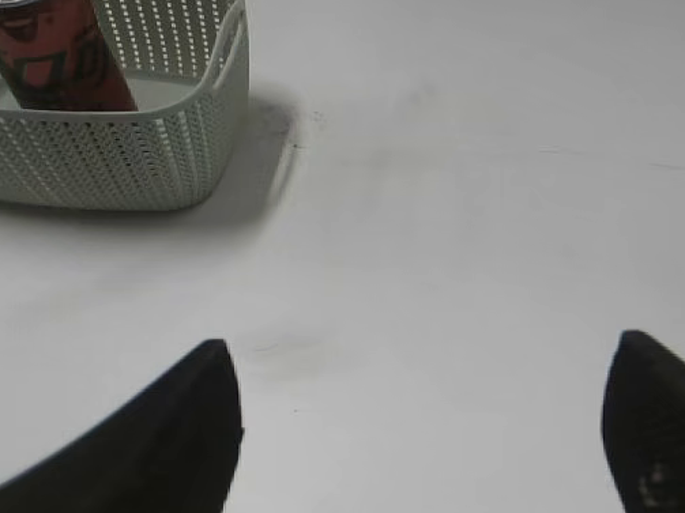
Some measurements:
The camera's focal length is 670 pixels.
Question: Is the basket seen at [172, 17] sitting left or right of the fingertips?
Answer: left

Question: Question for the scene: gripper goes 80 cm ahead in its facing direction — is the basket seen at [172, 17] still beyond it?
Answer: no

